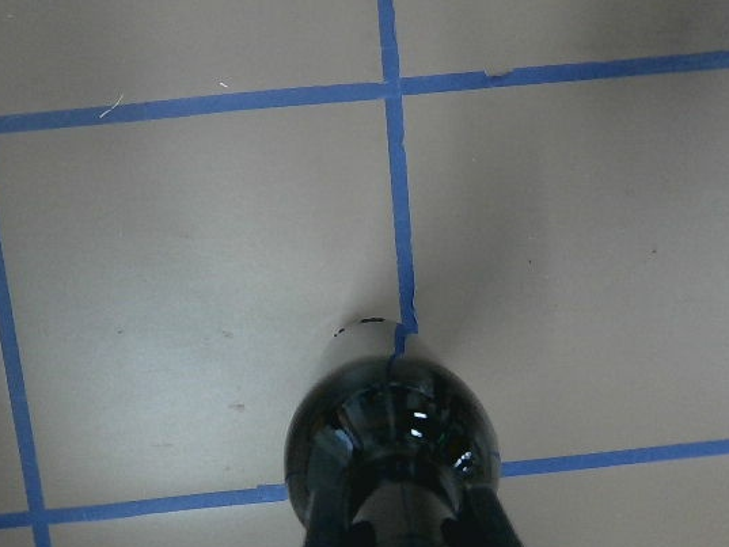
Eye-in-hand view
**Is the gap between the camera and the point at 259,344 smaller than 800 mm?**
Yes

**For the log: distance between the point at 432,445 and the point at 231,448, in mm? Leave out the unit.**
229

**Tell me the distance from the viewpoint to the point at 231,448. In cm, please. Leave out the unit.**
39.1

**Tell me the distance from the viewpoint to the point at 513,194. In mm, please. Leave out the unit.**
382

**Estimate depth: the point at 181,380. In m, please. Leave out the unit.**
0.385

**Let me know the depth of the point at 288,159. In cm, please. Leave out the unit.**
37.3

